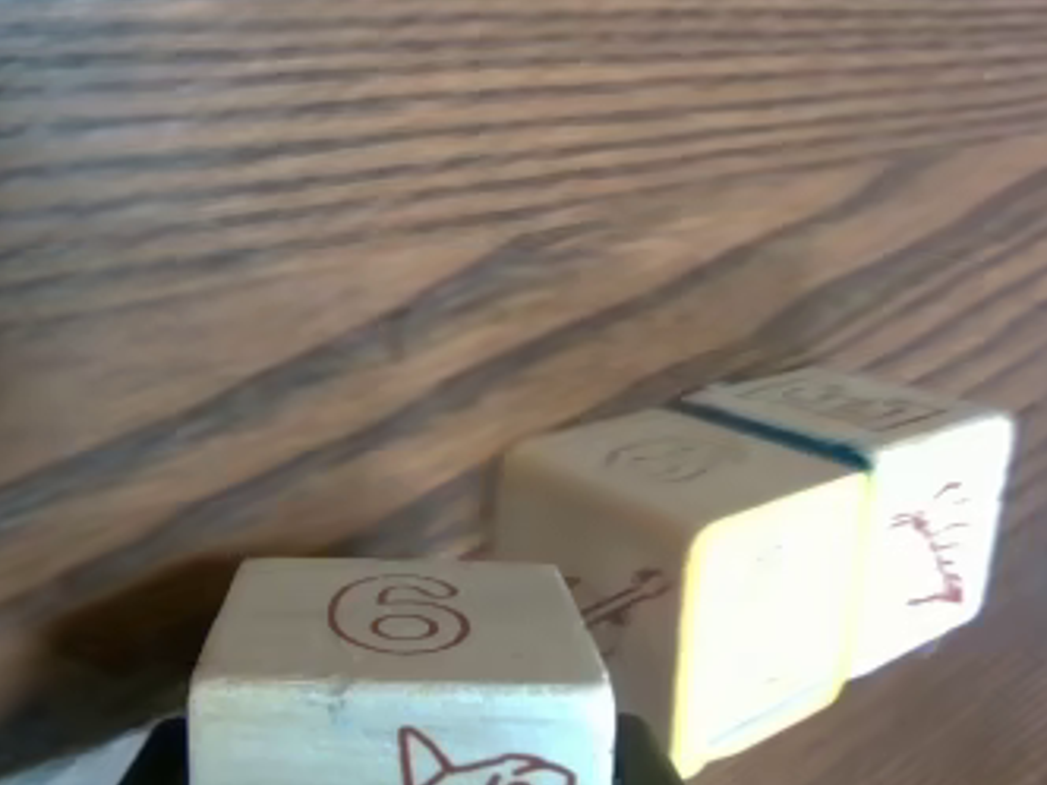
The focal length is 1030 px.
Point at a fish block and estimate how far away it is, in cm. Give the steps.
Pixel: (402, 710)
Opposite edges: (190, 769), (610, 769)
Size in pixels = 610 - 190 = 420 px
Real size ≈ 3.2 cm
Depth = focal length × real size / size in pixels = 1030 × 3.2 / 420 = 7.8 cm
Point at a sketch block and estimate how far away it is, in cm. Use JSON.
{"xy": [935, 442], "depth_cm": 12.1}
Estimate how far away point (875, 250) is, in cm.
15.6
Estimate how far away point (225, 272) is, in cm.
9.9
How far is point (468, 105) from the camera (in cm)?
10.9
